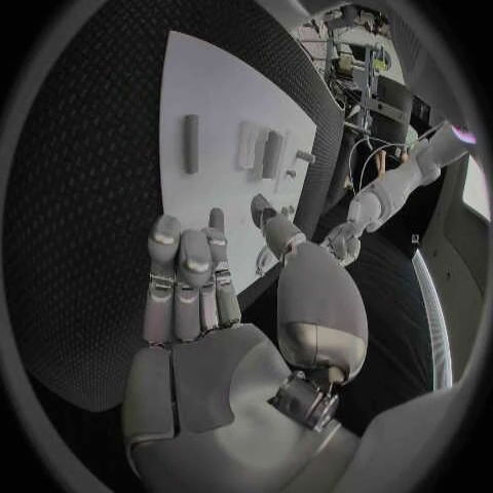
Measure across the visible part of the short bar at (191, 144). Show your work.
True size ≈ 5.3 cm
Edges: (191, 115), (191, 174)
Size in pixels = 174 - 115 = 59 px
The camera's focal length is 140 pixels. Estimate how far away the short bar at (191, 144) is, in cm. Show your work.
Distance = focal length * true size / size in pixels = 140 * 5.3 / 59 = 12.6 cm
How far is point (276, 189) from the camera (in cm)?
29.5
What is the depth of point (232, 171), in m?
0.194
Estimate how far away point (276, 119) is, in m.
0.205
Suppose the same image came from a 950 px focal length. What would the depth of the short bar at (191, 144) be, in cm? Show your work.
Distance = focal length * true size / size in pixels = 950 * 5.3 / 59 = 85.3 cm
